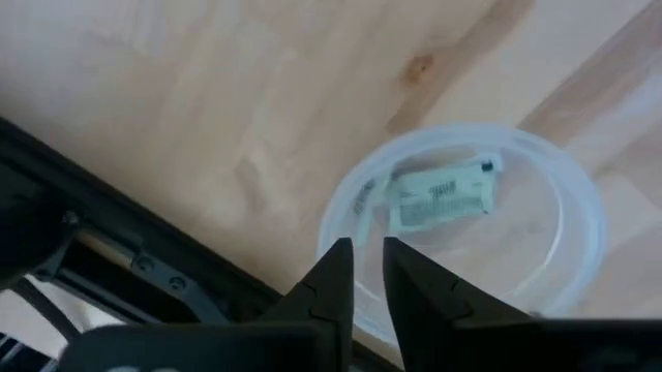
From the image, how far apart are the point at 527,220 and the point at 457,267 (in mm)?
47

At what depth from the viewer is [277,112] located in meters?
0.169

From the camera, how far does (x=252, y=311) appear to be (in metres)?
0.207

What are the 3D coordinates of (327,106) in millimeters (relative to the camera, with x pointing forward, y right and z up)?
(165, -3, 41)

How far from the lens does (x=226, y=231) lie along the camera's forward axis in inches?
8.13

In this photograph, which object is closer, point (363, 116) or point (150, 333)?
point (150, 333)

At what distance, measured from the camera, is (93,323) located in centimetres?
24.8

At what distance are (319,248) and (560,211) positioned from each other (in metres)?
0.135

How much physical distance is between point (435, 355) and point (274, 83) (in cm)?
13.7

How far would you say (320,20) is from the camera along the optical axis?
0.148 meters

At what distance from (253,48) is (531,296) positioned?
0.213 metres

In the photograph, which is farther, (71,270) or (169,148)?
(71,270)

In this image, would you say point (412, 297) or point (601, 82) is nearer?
point (412, 297)

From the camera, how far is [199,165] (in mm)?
187

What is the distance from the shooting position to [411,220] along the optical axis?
0.579 ft

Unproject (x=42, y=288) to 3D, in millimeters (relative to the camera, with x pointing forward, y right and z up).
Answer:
(238, -209, -71)

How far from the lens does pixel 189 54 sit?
0.524ft

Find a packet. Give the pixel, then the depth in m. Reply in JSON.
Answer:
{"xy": [445, 193], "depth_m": 0.168}
